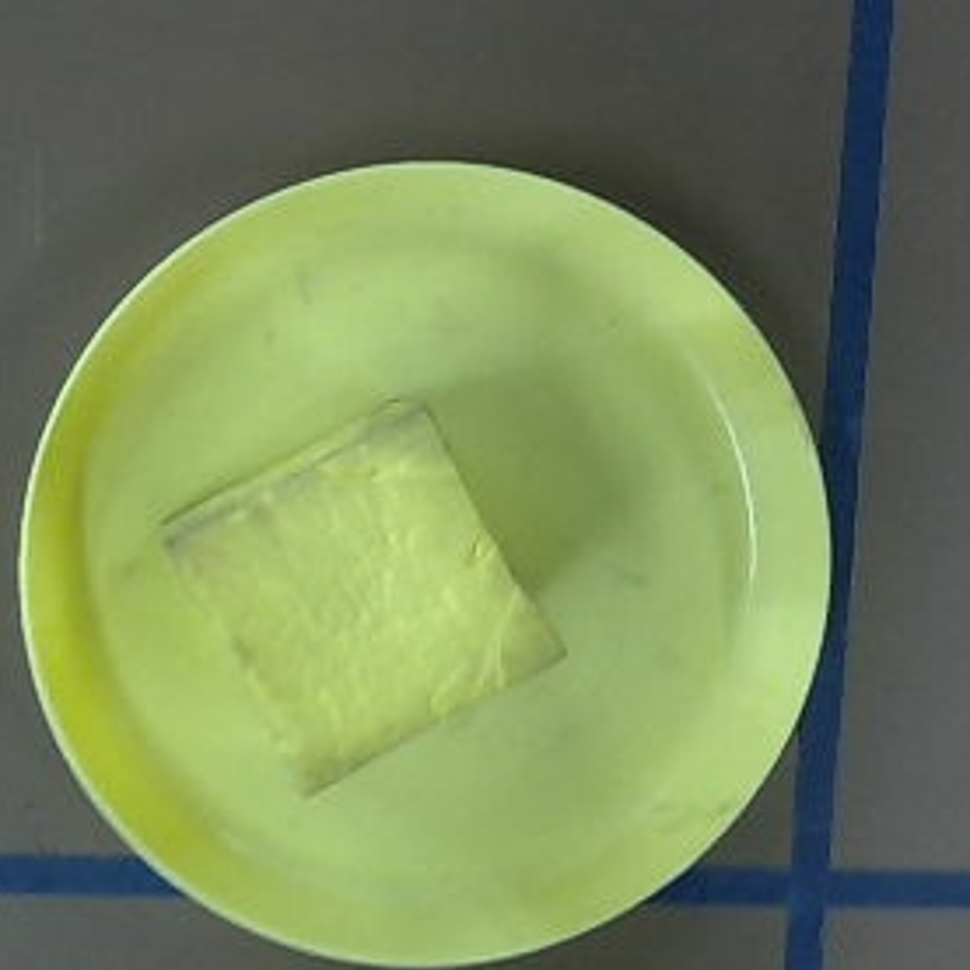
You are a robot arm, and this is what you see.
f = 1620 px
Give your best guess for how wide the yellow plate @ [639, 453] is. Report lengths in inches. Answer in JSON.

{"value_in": 7}

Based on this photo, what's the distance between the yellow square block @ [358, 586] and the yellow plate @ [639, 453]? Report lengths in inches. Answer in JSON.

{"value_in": 3}

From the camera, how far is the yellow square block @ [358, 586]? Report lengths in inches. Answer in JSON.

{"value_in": 15}

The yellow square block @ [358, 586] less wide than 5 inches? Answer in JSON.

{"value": true}

